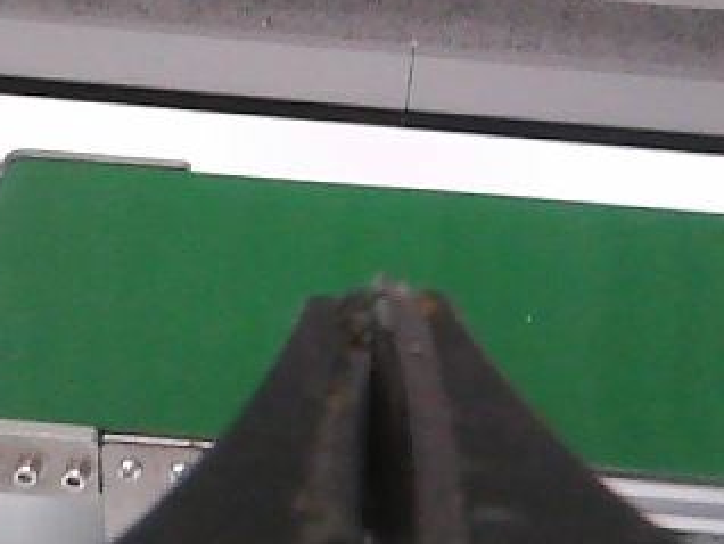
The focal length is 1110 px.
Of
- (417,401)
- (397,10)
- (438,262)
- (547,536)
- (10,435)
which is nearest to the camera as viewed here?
(547,536)

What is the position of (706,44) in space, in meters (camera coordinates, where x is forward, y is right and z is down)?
(0.599, 0.189, -0.124)

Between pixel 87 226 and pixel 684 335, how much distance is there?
227mm

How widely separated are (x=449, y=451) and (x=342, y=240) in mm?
355

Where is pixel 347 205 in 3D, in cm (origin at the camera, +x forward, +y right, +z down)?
(46.0, -0.6, -2.7)

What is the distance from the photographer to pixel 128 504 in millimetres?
364

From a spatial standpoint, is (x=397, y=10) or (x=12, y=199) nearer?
(x=12, y=199)

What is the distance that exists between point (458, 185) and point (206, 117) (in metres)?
0.153

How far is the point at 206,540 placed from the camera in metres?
0.074

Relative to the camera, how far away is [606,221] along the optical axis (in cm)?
46.2

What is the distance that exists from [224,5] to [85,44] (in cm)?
8.6

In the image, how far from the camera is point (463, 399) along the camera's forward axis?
96 millimetres

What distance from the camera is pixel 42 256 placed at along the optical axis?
41.9 centimetres

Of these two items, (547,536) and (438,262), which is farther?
(438,262)

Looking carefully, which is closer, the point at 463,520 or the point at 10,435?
the point at 463,520

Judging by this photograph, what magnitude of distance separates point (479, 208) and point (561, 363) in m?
0.094

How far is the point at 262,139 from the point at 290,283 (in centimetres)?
22.0

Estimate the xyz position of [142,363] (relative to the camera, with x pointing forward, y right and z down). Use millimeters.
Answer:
(378, -72, 29)

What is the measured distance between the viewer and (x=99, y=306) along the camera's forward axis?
1.310ft

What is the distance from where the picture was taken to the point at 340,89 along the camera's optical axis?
24.99 inches

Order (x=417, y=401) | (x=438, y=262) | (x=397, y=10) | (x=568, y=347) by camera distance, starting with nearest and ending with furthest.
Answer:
(x=417, y=401)
(x=568, y=347)
(x=438, y=262)
(x=397, y=10)

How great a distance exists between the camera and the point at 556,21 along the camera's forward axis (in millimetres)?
595

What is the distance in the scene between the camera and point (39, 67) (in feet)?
2.083
